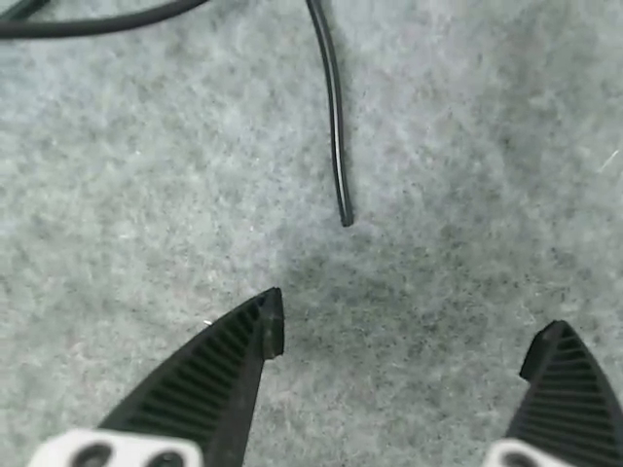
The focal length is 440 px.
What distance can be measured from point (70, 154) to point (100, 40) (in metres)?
0.030

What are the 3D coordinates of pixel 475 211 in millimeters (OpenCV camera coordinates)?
(46, -7, 130)

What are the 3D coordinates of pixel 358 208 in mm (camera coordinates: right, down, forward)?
(11, -7, 126)

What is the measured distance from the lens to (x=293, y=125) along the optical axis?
0.121 meters

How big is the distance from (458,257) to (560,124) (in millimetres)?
48

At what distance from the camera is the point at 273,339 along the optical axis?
11.2 cm

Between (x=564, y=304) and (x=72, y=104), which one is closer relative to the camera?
(x=72, y=104)

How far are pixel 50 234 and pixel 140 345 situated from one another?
3.9cm

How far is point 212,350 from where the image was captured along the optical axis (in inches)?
3.86

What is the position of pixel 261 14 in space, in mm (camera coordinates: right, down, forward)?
(-16, -57, 115)

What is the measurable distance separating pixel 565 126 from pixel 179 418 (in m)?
0.126

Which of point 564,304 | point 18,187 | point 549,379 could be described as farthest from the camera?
point 564,304

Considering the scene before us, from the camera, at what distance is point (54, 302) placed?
4.78 inches

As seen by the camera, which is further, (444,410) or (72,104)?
(444,410)

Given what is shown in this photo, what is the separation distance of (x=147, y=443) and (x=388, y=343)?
7.8 centimetres

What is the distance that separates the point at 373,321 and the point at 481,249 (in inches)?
1.53

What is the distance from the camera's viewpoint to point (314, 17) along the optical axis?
0.112 meters

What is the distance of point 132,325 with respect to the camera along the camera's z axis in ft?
0.409

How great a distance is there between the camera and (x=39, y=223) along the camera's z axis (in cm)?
11.8

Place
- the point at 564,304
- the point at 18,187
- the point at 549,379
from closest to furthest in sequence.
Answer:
1. the point at 549,379
2. the point at 18,187
3. the point at 564,304

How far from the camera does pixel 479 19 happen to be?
0.120 meters

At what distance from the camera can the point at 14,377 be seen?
123mm

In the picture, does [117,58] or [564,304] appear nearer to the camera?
[117,58]
